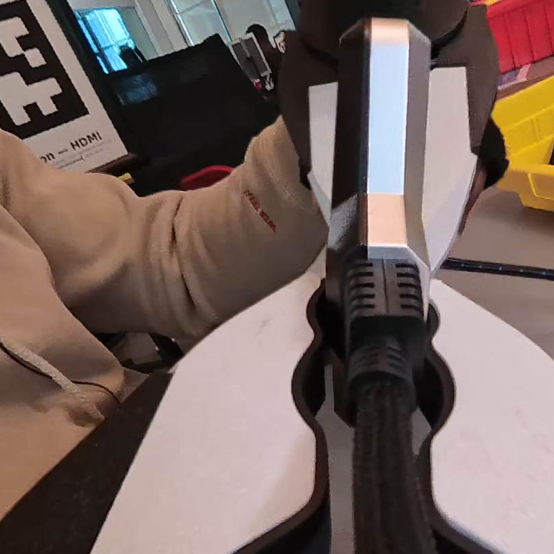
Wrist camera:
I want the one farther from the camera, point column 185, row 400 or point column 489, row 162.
point column 489, row 162
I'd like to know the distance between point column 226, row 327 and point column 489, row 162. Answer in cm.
17.6 centimeters
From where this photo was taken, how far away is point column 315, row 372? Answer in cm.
9.9 centimeters
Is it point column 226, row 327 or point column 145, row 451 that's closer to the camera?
point column 145, row 451
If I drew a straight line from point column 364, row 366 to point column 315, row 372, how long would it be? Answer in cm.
1.2 centimeters
